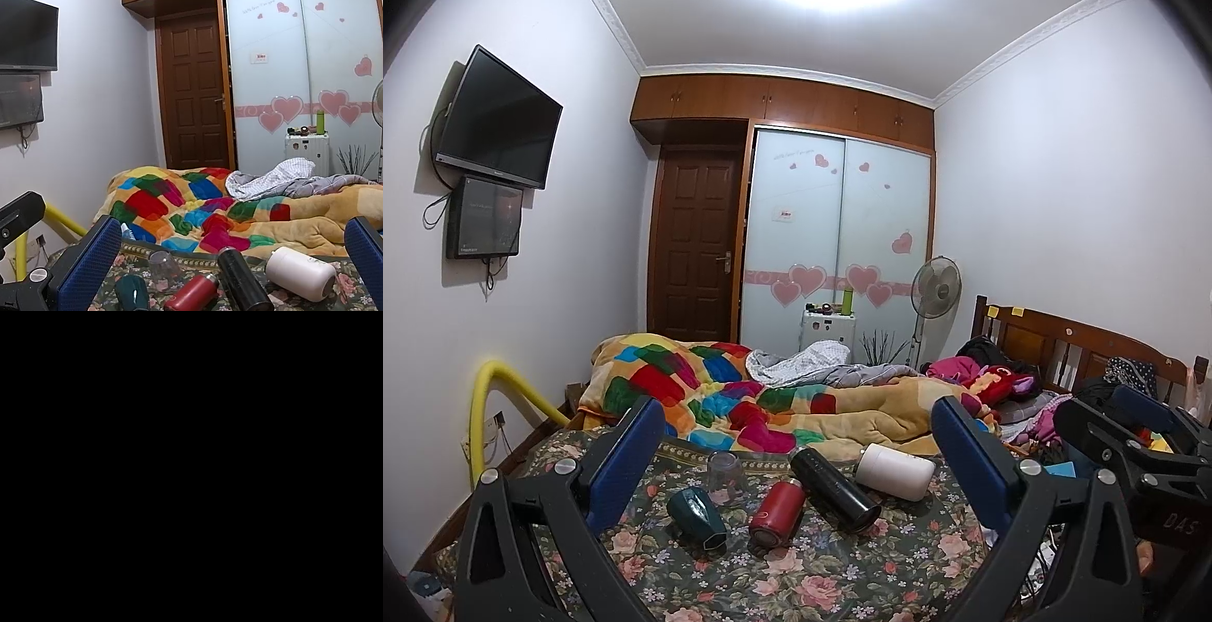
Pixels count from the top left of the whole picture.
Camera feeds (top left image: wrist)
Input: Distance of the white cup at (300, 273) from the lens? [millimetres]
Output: around 441 millimetres
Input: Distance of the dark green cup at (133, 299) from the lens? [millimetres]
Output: around 468 millimetres
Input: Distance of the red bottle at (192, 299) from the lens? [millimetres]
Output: around 458 millimetres
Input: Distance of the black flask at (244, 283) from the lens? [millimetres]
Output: around 464 millimetres
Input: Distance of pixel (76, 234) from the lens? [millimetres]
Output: around 1731 millimetres
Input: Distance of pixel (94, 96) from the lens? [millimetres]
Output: around 2091 millimetres
